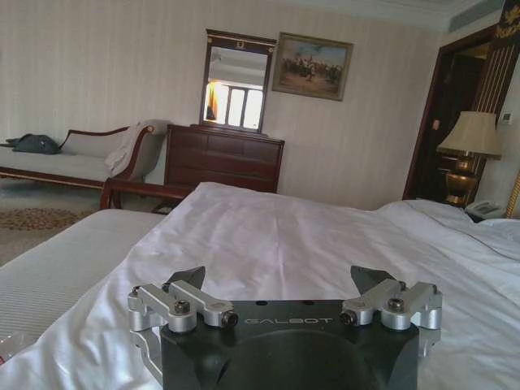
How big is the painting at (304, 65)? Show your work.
Actual size ≈ 79.6 cm
Edges: (276, 61), (347, 72)
Size in the image = √((347 − 276)² + (72 − 61)²) = 72 px
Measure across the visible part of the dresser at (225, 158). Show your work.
Actual size ≈ 115.1 cm
Edges: (167, 154), (280, 162)
Size in the image = √((280 − 167)² + (162 − 154)²) = 113 px
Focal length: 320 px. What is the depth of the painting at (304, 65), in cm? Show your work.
Depth = focal length × actual size ÷ size in the image = 320 × 79.6 ÷ 72 = 353.8 cm
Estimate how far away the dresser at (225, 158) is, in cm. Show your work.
Depth = focal length × actual size ÷ size in the image = 320 × 115.1 ÷ 113 = 325.9 cm
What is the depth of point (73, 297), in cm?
88.6
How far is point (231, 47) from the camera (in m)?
3.422
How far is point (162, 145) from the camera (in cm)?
340.3
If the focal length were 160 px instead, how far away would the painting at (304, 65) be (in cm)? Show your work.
Depth = focal length × actual size ÷ size in the image = 160 × 79.6 ÷ 72 = 176.9 cm
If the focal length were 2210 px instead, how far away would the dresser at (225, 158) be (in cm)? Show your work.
Depth = focal length × actual size ÷ size in the image = 2210 × 115.1 ÷ 113 = 2251.1 cm
